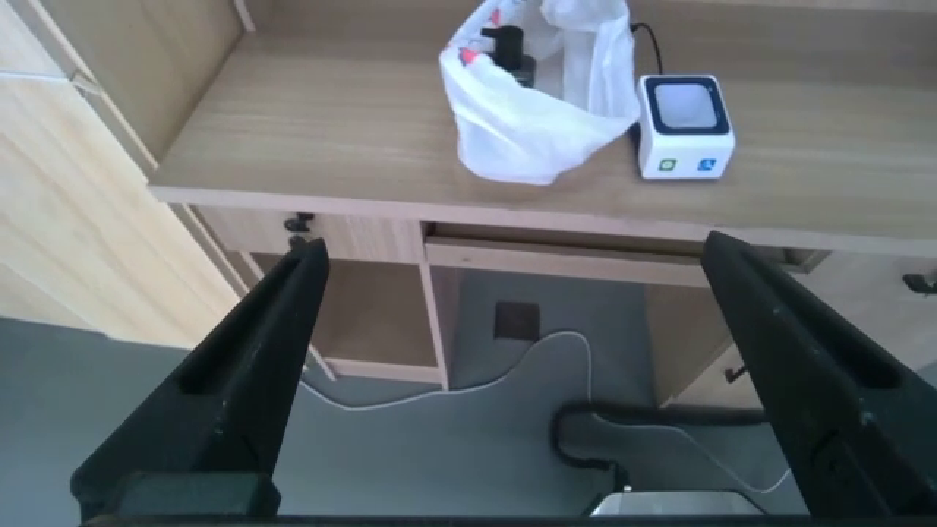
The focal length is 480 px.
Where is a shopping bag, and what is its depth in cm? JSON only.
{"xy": [535, 101], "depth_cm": 44.8}
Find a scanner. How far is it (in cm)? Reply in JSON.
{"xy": [684, 125], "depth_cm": 50.0}
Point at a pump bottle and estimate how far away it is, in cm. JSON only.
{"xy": [511, 43], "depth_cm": 46.8}
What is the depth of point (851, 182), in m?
0.537
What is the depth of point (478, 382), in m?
1.084
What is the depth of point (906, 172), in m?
0.549
